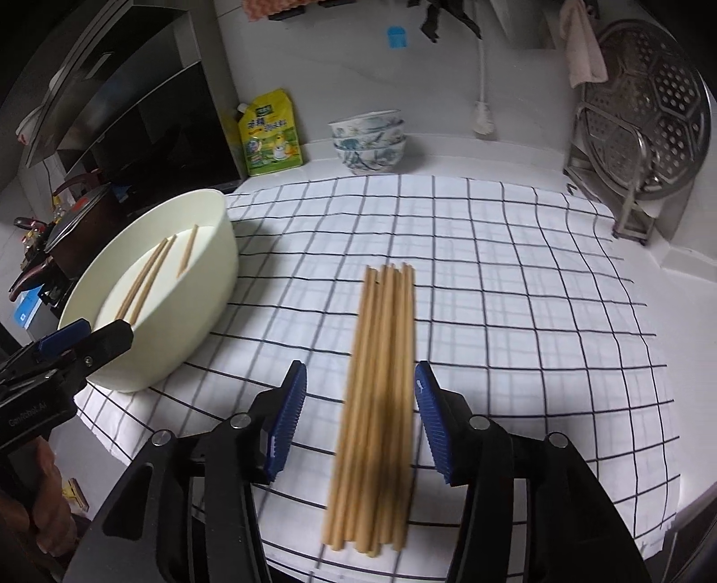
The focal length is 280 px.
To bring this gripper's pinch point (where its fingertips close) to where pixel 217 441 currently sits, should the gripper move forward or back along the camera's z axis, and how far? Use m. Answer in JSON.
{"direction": "back", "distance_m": 0.066}

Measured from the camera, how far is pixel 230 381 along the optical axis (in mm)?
210

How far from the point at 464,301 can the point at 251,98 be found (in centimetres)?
56.2

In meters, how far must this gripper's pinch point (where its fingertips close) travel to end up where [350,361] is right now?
0.080

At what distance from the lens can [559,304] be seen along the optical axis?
8.35 inches

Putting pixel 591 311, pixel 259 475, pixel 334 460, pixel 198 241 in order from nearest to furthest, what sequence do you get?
1. pixel 259 475
2. pixel 334 460
3. pixel 591 311
4. pixel 198 241

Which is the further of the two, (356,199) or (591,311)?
(356,199)

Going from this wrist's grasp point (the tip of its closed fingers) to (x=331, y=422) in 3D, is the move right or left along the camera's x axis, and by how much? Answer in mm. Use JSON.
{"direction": "left", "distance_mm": 21}

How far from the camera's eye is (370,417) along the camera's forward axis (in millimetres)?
177

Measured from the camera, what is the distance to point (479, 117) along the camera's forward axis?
372 mm

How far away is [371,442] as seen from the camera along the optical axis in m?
0.165

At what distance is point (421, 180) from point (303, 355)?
0.901 ft

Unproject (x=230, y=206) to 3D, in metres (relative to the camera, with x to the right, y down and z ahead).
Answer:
(-0.226, -0.174, 0.419)

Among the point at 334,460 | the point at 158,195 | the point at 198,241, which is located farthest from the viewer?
the point at 158,195

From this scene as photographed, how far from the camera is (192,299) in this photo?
202mm

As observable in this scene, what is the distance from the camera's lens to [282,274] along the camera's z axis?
28.7 cm

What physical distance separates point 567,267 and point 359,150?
32.0 cm

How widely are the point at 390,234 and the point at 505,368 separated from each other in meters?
0.192

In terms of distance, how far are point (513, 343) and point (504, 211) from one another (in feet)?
0.646

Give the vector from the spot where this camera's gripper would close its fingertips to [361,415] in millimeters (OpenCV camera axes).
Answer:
(0, 38, 50)

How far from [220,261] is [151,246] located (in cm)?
24.2

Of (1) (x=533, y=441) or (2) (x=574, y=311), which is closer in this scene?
(1) (x=533, y=441)

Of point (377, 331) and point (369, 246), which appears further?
point (369, 246)

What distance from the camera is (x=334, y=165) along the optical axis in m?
0.474

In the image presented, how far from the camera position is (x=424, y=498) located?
139 millimetres

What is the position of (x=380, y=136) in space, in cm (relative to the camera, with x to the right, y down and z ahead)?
(2.9, -24.3, 34.1)

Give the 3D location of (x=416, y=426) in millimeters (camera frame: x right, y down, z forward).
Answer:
(39, 81, 172)
